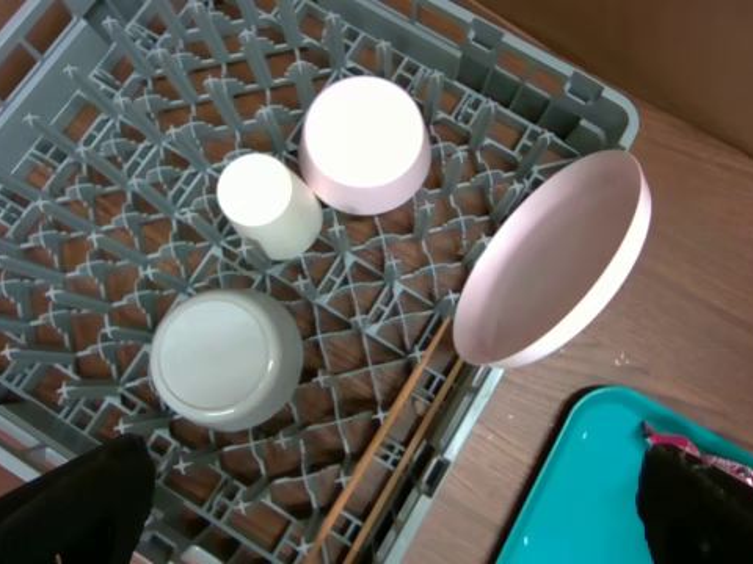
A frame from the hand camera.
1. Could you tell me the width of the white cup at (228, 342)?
Somewhere near 11.2 cm.
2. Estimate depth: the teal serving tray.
The teal serving tray sits about 45.2 cm away.
